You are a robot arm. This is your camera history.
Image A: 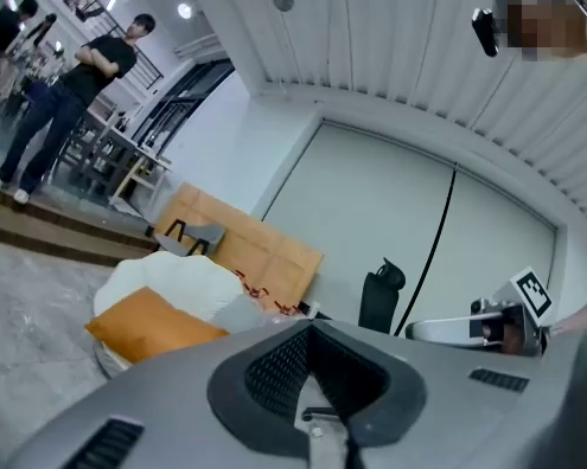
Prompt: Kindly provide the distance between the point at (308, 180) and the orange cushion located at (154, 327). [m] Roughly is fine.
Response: 1.8 m.

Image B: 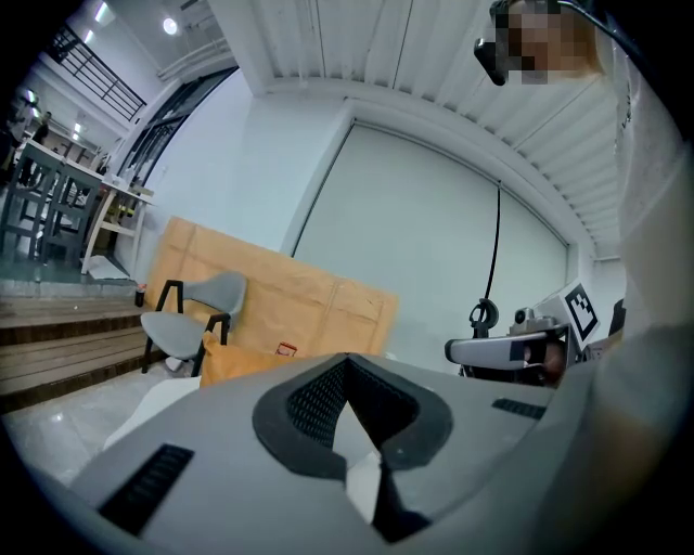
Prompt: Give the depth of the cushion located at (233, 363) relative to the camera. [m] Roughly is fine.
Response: 0.3 m.

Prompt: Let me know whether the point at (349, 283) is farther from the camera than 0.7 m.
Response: Yes.

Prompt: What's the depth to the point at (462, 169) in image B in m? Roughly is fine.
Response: 1.3 m.

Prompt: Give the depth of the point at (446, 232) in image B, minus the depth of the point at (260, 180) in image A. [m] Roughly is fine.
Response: -0.6 m.

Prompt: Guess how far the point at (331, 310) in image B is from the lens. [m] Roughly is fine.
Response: 1.0 m.

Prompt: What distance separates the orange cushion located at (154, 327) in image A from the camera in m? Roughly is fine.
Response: 0.6 m.

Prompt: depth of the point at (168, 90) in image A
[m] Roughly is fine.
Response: 4.2 m.

